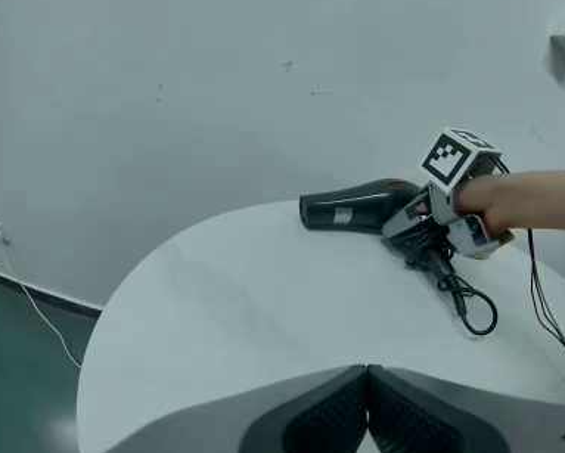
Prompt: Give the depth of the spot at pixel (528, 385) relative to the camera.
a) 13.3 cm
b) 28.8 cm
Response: a

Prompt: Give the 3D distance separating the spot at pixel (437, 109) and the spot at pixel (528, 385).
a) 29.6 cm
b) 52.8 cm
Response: b

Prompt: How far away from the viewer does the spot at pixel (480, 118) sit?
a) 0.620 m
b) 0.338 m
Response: b

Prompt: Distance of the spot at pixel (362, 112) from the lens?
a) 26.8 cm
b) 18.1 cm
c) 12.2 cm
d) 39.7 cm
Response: d

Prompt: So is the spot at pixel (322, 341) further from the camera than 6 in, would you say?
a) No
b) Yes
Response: b

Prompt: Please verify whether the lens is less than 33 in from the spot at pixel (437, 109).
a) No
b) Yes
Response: b

